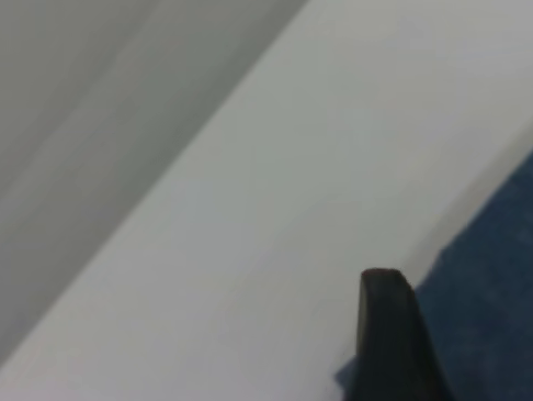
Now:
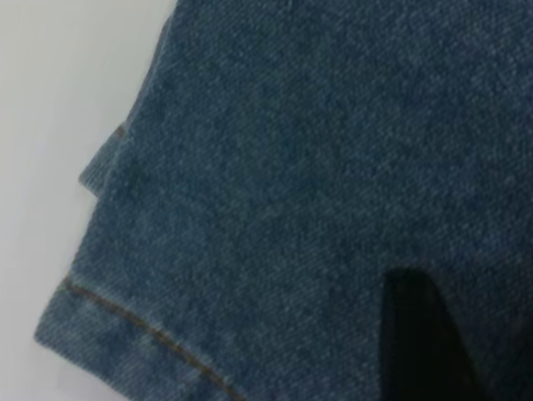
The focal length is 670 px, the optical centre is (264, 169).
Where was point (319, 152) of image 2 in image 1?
out of view
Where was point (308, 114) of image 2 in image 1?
out of view
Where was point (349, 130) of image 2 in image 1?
out of view
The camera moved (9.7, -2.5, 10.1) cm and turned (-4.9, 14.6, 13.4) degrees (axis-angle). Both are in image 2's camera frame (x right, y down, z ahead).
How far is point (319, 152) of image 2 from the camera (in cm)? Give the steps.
Match in image 1: out of view, so can't triangulate
Depth ≈ 14.3 cm
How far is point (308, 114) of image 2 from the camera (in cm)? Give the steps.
Match in image 1: out of view, so can't triangulate
Depth ≈ 14.6 cm
